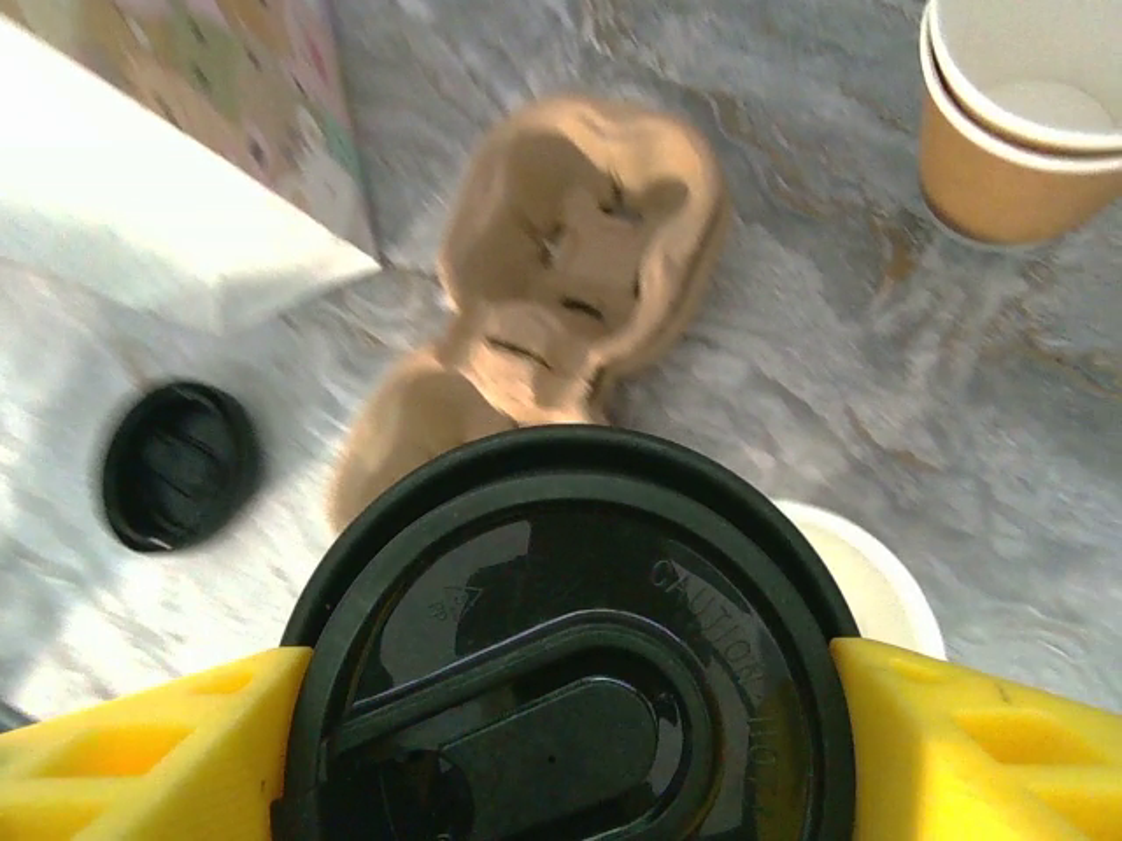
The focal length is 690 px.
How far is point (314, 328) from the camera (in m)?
0.366
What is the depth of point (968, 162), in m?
0.206
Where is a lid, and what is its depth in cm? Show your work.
Location: (570, 629)
Edges: (286, 633), (856, 633)
Apparent size = 856 - 286 = 570 px
Physical size ~ 7.7 cm
Depth = focal length * physical size / apparent size = 690 * 7.7 / 570 = 9.3 cm
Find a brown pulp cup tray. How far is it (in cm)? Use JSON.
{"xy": [586, 232], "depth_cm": 30.8}
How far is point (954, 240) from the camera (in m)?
0.272
